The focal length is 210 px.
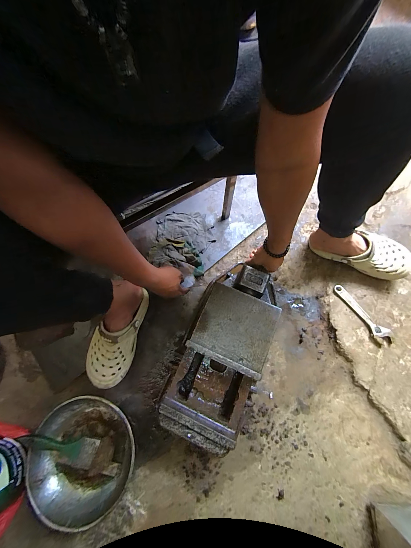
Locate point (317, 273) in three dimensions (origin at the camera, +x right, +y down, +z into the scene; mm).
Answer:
(354, -3, 670)

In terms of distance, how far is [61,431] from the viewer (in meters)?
0.560

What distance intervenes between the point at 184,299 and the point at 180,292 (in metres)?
0.160

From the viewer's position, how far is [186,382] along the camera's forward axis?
0.587 metres

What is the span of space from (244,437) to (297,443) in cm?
13.7

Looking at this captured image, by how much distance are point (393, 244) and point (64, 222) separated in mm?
787

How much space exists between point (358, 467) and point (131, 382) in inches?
24.50

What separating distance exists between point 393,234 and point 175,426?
0.850m

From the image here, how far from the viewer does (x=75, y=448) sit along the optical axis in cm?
51.8

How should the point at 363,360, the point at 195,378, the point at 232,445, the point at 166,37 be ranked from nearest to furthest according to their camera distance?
the point at 166,37 → the point at 232,445 → the point at 195,378 → the point at 363,360

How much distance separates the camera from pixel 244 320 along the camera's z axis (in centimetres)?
50.5

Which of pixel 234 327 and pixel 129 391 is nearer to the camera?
pixel 234 327

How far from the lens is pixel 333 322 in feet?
1.995

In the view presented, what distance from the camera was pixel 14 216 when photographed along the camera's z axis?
0.723 feet

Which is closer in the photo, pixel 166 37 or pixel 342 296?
pixel 166 37

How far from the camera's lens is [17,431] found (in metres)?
0.584

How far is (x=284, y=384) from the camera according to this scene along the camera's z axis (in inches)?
22.78

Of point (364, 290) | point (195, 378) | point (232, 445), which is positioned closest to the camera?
point (232, 445)

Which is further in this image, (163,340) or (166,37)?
(163,340)

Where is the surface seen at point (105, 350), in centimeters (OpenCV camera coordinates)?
(-25.4, 19.5, 54.0)

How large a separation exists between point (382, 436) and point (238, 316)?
49.3cm

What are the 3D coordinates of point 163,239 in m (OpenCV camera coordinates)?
(-0.137, -0.113, 0.689)

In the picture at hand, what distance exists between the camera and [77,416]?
576 mm
